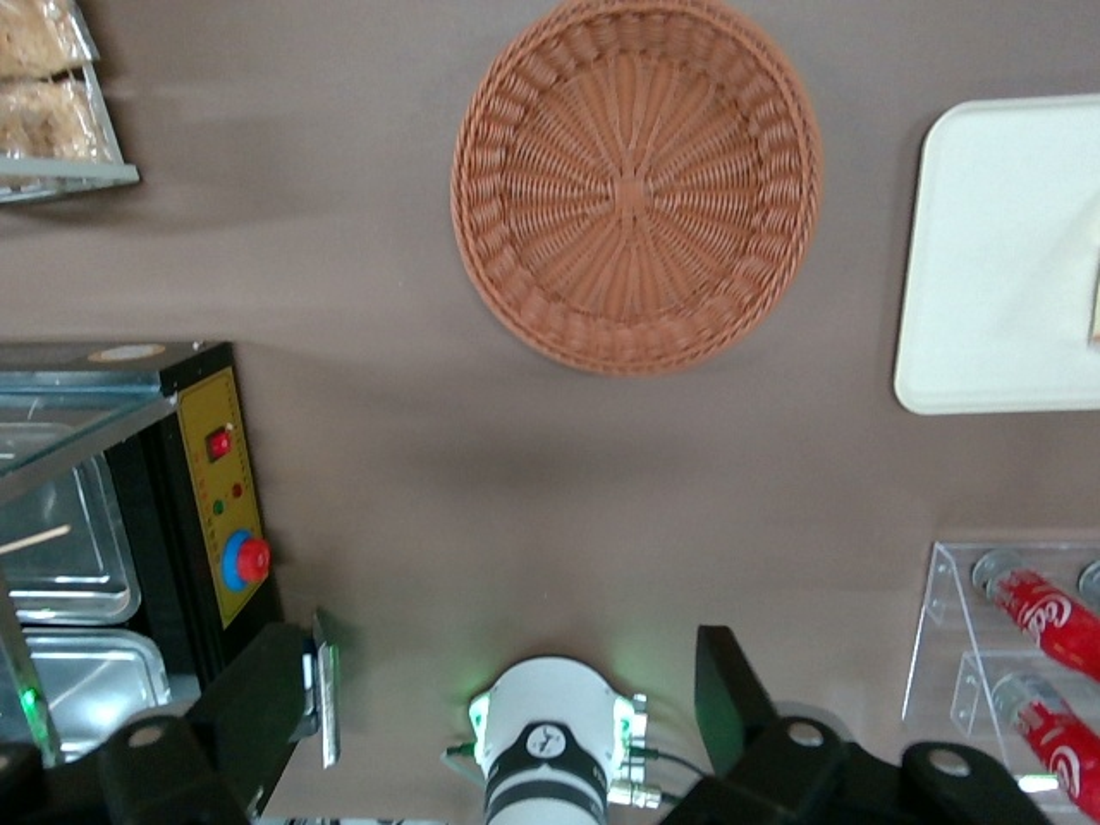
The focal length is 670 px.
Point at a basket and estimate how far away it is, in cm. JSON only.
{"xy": [636, 181], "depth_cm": 56.6}
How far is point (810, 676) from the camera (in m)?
0.738
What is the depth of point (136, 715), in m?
0.645
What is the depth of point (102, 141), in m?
0.546
